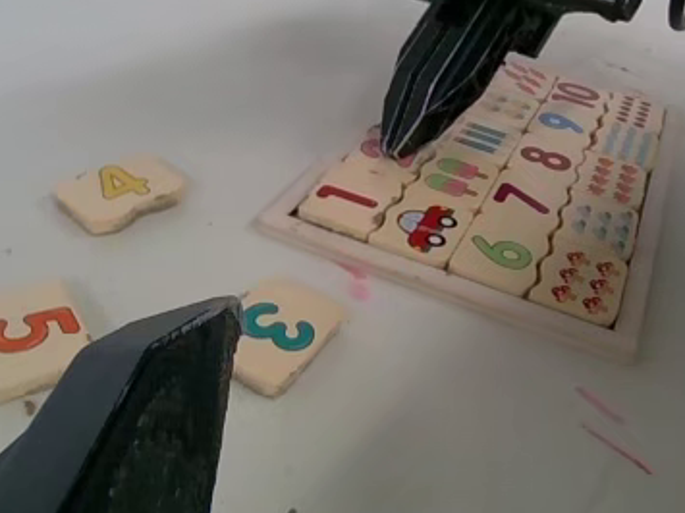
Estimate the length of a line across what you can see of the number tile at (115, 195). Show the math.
Real span: about 3.7 cm
Opposite edges: (70, 214), (174, 171)
Apparent span = sqrt((174 - 70)^2 + (214 - 171)^2) = 113 px
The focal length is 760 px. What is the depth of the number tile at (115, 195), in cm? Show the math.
Distance from the camera = focal length * real span / apparent span = 760 * 3.7 / 113 = 24.9 cm
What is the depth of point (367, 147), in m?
0.295
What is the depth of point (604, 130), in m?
0.346
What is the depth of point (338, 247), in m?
0.246
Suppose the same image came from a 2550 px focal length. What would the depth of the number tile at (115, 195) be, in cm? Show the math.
Distance from the camera = focal length * real span / apparent span = 2550 * 3.7 / 113 = 83.5 cm
